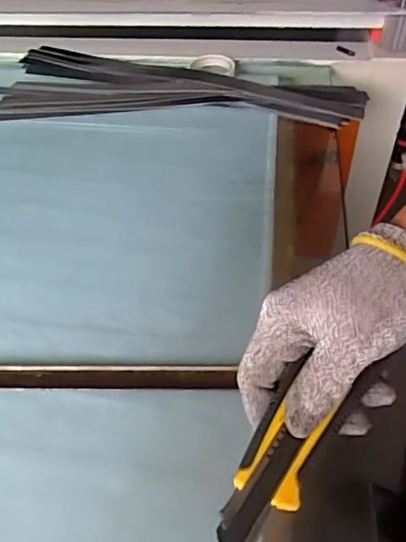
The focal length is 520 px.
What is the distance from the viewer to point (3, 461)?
0.520m

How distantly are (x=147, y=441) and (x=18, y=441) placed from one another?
13.0 centimetres

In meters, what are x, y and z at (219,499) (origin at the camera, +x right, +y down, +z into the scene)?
(0.013, 0.198, 0.492)

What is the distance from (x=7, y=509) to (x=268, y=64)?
84.7 cm

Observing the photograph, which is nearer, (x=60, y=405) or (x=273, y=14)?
(x=60, y=405)

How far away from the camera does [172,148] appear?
0.821 m

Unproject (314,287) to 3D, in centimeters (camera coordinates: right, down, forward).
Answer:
(6.1, 0.8, 30.0)

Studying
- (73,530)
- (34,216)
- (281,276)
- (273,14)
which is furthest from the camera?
(273,14)

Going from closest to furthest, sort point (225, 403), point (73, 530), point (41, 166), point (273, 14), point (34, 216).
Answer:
point (73, 530)
point (225, 403)
point (34, 216)
point (41, 166)
point (273, 14)

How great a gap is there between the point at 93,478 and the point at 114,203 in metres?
0.374

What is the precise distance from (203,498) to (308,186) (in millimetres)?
827

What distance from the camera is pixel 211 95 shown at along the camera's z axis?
91.1cm

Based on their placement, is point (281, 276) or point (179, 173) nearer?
point (281, 276)

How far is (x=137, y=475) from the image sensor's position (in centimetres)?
50.4

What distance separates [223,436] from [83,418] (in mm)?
141

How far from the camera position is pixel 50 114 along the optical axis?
0.907 m

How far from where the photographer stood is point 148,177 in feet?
2.533

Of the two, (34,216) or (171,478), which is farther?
(34,216)

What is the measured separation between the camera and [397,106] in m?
1.052

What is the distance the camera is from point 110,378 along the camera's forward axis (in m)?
0.559

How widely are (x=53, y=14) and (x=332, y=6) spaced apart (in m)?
0.550

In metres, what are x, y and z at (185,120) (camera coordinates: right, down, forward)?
(-0.031, -0.261, 0.881)

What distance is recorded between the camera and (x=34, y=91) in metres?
0.960
